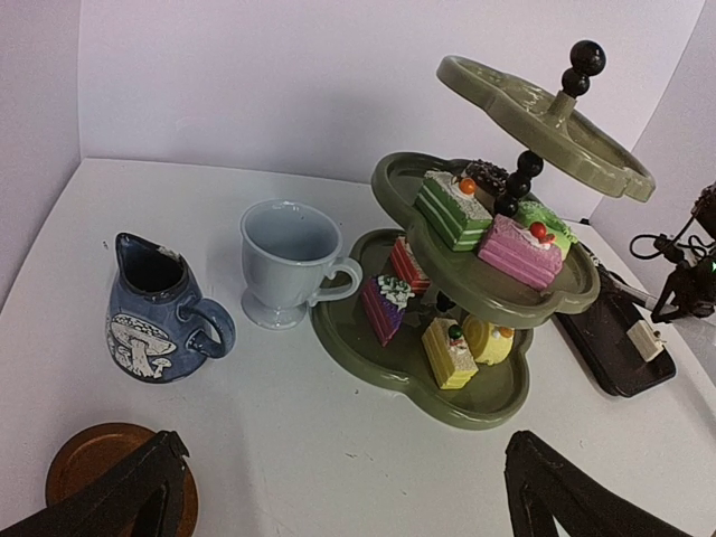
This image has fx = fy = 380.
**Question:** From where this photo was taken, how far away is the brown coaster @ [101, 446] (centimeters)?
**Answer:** 20.8

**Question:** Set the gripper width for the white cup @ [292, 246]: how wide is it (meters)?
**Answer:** 0.089

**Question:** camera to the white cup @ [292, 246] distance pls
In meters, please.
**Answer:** 0.353

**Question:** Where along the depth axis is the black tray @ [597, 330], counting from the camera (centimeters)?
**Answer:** 50.6

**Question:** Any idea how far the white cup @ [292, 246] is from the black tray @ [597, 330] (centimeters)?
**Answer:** 48.8

